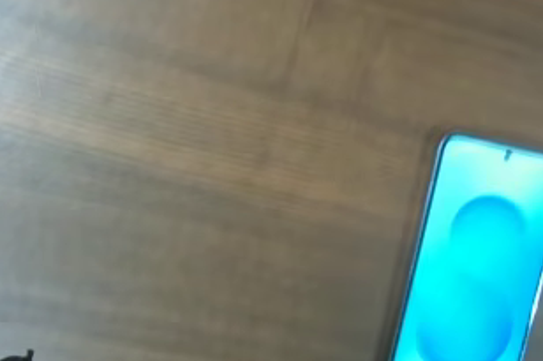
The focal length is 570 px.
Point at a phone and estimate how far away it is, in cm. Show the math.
Position in the image: (499, 182)
Edge pixels: (410, 269), (535, 299)
Apparent size = sqrt((535 - 410)^2 + (299 - 269)^2) = 129 px
Physical size ≈ 6.9 cm
Depth = focal length * physical size / apparent size = 570 * 6.9 / 129 = 30.5 cm
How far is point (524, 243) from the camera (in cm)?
29.2
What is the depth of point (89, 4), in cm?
25.7
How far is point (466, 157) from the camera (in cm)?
28.3
